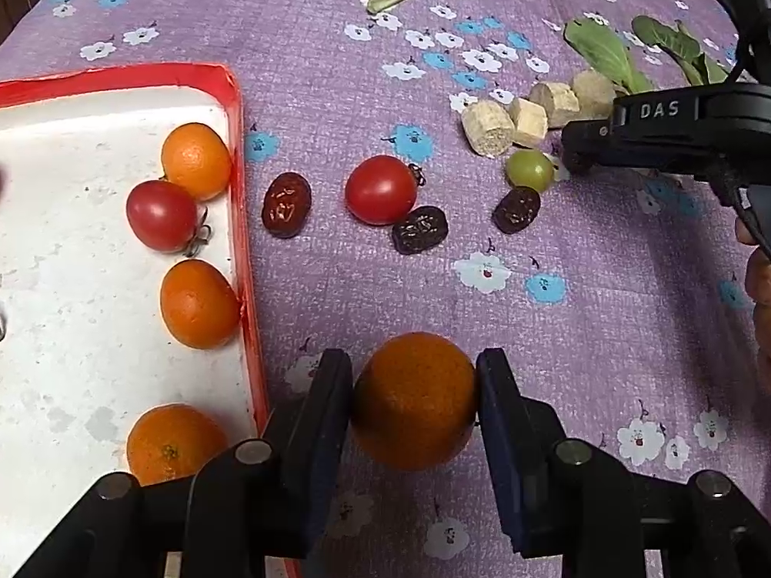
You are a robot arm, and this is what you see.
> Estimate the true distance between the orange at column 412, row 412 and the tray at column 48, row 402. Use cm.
15.0
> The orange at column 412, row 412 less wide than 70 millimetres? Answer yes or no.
yes
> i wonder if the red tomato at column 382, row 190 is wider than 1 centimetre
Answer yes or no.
yes
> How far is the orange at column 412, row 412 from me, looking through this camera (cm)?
10.3
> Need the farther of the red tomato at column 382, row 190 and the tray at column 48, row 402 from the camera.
red tomato
